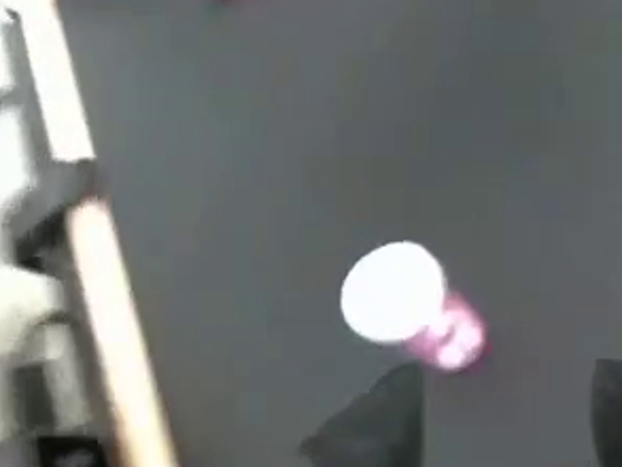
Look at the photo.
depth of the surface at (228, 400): 285 mm
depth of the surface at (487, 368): 235 mm
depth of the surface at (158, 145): 360 mm
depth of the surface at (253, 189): 319 mm
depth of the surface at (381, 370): 256 mm
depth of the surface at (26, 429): 272 mm
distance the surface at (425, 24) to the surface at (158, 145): 145 mm
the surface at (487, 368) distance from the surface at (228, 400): 109 mm
